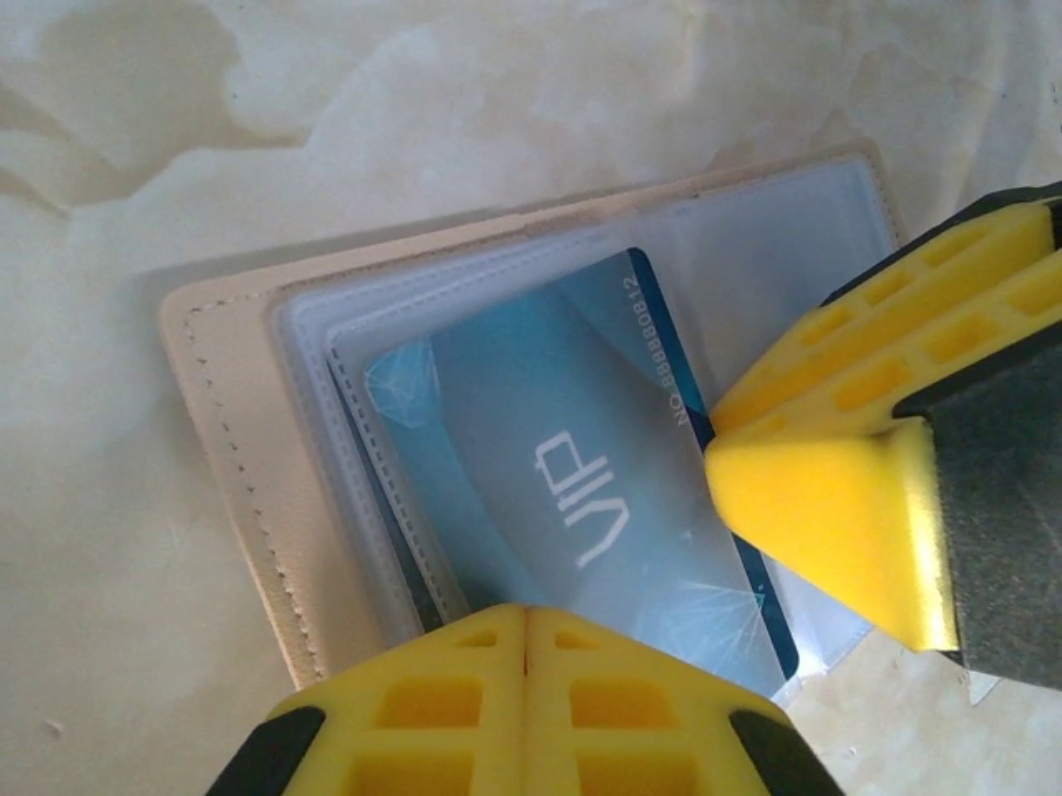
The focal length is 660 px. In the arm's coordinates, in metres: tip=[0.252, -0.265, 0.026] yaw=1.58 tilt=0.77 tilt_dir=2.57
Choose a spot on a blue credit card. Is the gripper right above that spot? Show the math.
Blue credit card: pixel (548, 448)
Where the gripper would land: (485, 627)
Offset right in the image ~ 0.006 m
Offset up in the image ~ 0.029 m
Image right, in the arm's axes = (cos(yaw), sin(yaw)) = (cos(1.58), sin(1.58)) = (-0.009, 1.000)
Image up, in the arm's axes = (-sin(yaw), cos(yaw)) = (-1.000, -0.009)
Move = offset right * image right + offset up * image up = 0.006 * (-0.009, 1.000) + 0.029 * (-1.000, -0.009) = (-0.029, 0.006) m
Goal = tip + move = (0.252, -0.265) + (-0.029, 0.006) = (0.223, -0.259) m
Distance to move = sqrt((-0.029)**2 + 0.006**2) = 0.030 m
Lined up (within 0.02 m)? 0.030 >= 0.02, so no
